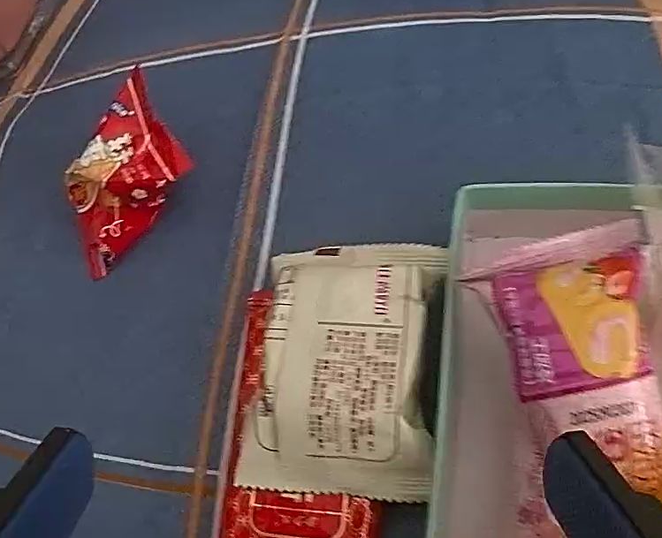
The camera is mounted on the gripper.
[request] Estimate how far from the lens the mint-edged tray at pixel (452, 322) is. Report lengths in inches. Number only.
[reply] 6.5
[request] I need to know which of the red pillow snack at pixel (124, 190) and the beige packet at pixel (349, 367) is farther from the camera.
[reply] red pillow snack
[request] Would the spot at pixel (309, 390) be more than 4 inches from the camera in this shot? (yes/no)
[reply] Yes
